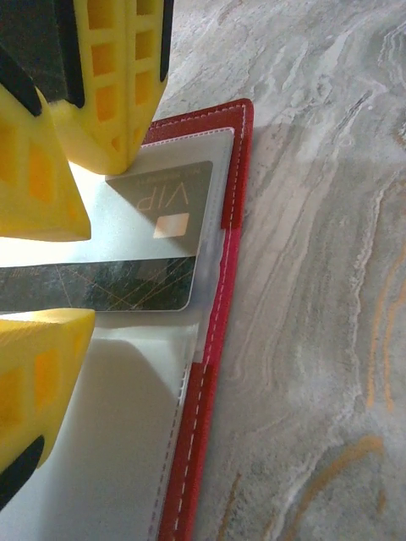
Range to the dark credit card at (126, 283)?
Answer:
0.100 m.
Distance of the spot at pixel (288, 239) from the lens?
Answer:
0.096 m.
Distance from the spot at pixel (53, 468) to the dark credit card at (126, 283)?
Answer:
0.052 m.
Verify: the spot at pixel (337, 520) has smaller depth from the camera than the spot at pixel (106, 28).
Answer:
Yes.
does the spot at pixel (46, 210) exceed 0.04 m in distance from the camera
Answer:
Yes.
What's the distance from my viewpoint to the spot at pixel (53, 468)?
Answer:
0.083 m.
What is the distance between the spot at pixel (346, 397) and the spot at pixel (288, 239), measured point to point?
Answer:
0.045 m.
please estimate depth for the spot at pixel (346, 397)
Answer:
0.070 m.
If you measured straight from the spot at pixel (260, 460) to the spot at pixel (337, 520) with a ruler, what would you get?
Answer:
0.017 m.
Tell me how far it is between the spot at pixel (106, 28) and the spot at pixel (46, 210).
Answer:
0.060 m.
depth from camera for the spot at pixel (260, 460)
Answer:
0.070 m.
